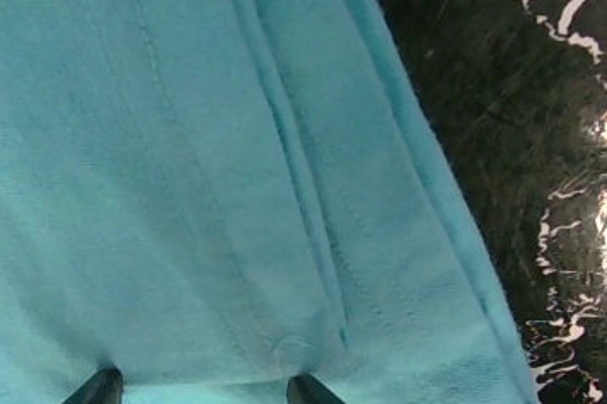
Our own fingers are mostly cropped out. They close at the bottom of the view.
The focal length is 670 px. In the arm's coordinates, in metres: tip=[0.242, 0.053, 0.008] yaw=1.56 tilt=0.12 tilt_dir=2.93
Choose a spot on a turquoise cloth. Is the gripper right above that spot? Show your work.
Turquoise cloth: pixel (0, 142)
Going straight down, the gripper lands at: (201, 387)
Error right in the image ≈ -0.031 m
Error up in the image ≈ 0.064 m
Image right, in the arm's axes = (cos(yaw), sin(yaw)) = (cos(1.56), sin(1.56)) = (0.011, 1.000)
Image up, in the arm's axes = (-sin(yaw), cos(yaw)) = (-1.000, 0.011)
Move = error right × image right + error up × image up = -0.031 × (0.011, 1.000) + 0.064 × (-1.000, 0.011) = (-0.064, -0.030) m
Goal = tip + move = (0.242, 0.053) + (-0.064, -0.030) = (0.178, 0.023) m
Length of the move = √((-0.064)² + (-0.030)²) = 0.071 m
Lined up (within 0.02 m)? 0.071 ≥ 0.02, so no
